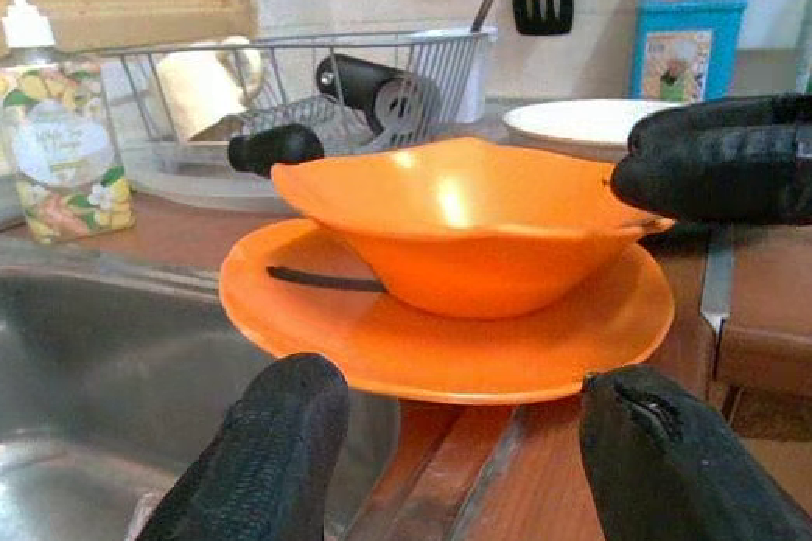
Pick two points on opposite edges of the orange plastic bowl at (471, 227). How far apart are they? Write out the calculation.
Actual size ≈ 13.5 cm
Edge pixels: (327, 227), (666, 227)
Size in pixels = 666 - 327 = 339 px
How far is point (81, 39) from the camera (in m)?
0.57
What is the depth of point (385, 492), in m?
0.21
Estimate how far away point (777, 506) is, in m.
0.06
